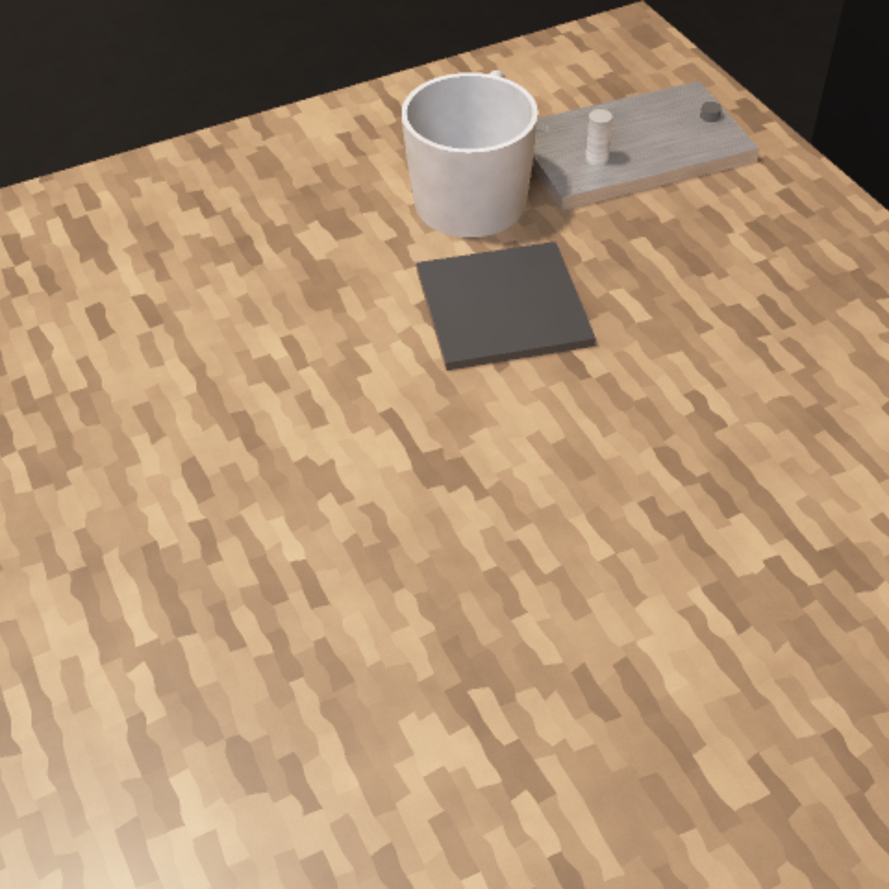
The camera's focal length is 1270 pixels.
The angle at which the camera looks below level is 49 deg.
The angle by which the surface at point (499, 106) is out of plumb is 4 deg.
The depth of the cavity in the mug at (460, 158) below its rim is 0.07 m.
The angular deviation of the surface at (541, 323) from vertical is 90 deg.
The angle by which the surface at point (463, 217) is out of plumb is 6 deg.
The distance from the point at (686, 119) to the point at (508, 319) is 0.24 m.
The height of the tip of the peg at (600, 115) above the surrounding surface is 0.03 m.
